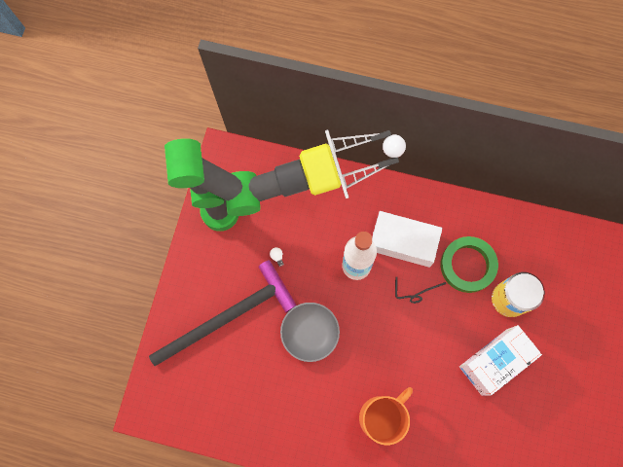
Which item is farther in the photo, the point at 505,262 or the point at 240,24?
the point at 240,24

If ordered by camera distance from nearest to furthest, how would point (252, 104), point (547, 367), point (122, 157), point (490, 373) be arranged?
1. point (490, 373)
2. point (547, 367)
3. point (252, 104)
4. point (122, 157)

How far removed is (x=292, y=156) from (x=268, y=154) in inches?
2.08

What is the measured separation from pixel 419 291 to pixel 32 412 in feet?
4.172

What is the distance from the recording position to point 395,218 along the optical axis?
1.325m

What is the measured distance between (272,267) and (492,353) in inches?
18.10

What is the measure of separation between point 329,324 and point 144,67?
51.28 inches

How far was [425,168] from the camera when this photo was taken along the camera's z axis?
157.7cm

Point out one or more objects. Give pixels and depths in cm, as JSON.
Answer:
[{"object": "mug", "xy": [385, 418], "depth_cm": 128.0}, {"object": "bottle", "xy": [359, 256], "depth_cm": 118.6}]

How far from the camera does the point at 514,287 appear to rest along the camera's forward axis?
4.041ft

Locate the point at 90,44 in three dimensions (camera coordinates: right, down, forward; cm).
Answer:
(-75.3, -64.4, 223.2)

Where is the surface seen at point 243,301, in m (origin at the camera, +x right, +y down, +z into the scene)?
(-0.136, 0.136, 1.320)

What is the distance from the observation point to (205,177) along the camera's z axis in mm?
1091

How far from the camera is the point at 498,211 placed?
138.2cm

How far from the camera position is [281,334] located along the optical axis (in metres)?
1.298

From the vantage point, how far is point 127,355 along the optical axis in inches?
77.85

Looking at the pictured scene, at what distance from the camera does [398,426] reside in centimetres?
127.6

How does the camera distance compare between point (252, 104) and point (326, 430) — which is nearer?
point (326, 430)
